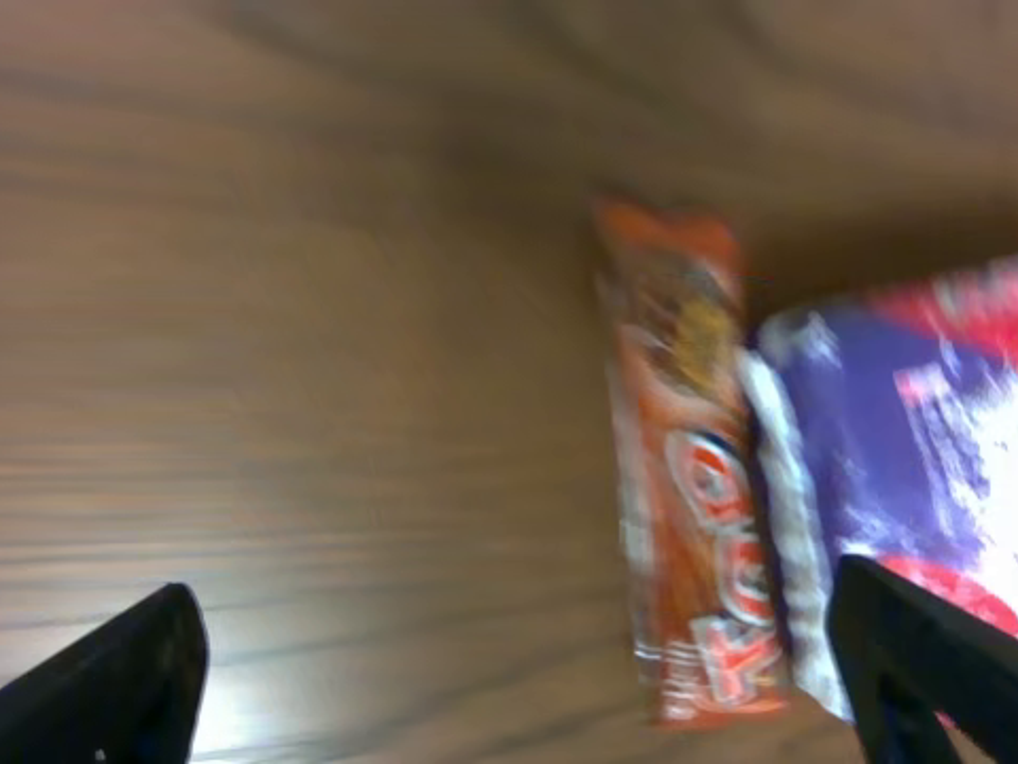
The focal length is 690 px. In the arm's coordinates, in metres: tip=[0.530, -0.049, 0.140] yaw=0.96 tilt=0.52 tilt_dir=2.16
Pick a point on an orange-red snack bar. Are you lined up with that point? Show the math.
Orange-red snack bar: pixel (690, 459)
Spot straight below the gripper: (413, 503)
Offset right in the image ≈ 0.088 m
Offset up in the image ≈ 0.016 m
Image right, in the arm's axes = (cos(yaw), sin(yaw)) = (cos(0.96), sin(0.96)) = (0.574, 0.819)
Image up, in the arm's axes = (-sin(yaw), cos(yaw)) = (-0.819, 0.574)
Move = offset right · image right + offset up · image up = 0.088 · (0.574, 0.819) + 0.016 · (-0.819, 0.574) = (0.037, 0.081) m
Target = tip + move = (0.530, -0.049) + (0.037, 0.081) = (0.567, 0.032) m
Distance to move = √(0.037² + 0.081²) = 0.089 m
Lined up (within 0.02 m)? 0.089 ≥ 0.02, so no
